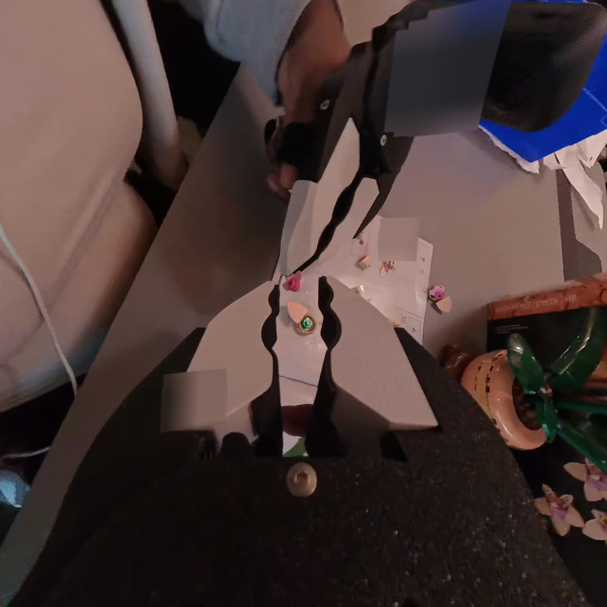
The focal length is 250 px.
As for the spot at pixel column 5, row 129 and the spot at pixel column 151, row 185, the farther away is the spot at pixel column 151, row 185.
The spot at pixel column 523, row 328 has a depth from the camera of 29 centimetres.
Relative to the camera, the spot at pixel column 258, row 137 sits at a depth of 25 centimetres.
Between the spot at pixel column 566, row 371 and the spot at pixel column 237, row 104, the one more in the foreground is the spot at pixel column 566, row 371.
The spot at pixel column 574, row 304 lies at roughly 25 centimetres from the camera.
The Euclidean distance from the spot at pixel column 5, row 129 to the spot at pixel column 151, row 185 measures 14 centimetres.
